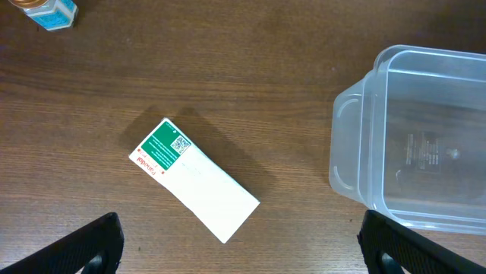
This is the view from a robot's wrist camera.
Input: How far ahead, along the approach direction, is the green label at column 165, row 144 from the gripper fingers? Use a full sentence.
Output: To be level with the green label at column 165, row 144, the gripper must still advance 5.2 inches.
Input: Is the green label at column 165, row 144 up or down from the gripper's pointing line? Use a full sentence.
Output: To aim directly at the green label at column 165, row 144, the end effector must shift, in its own frame, down.
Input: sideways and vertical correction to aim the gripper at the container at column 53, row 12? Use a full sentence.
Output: Along its own axes, the gripper should go toward the container at column 53, row 12 by 7.1 inches left and 3.0 inches up.
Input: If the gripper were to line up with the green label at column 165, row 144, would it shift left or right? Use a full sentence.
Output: Compared with the jaws, the green label at column 165, row 144 is off to the left.
